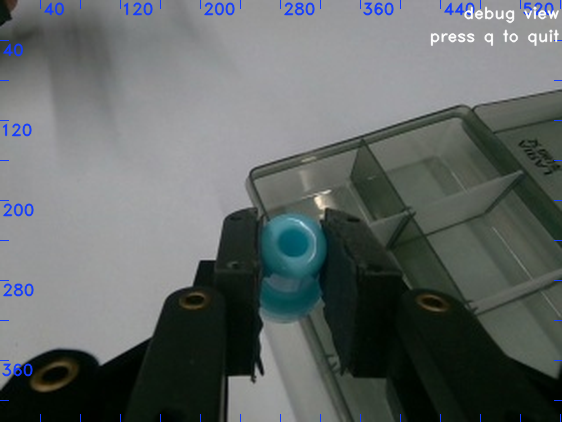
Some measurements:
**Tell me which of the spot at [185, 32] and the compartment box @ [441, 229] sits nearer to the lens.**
the compartment box @ [441, 229]

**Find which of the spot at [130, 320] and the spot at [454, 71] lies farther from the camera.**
the spot at [454, 71]

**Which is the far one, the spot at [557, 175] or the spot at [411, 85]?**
the spot at [411, 85]

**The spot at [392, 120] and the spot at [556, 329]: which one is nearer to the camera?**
the spot at [556, 329]

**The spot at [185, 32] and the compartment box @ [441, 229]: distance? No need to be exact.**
around 10 inches

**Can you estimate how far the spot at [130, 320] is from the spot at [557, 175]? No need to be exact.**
around 10 inches

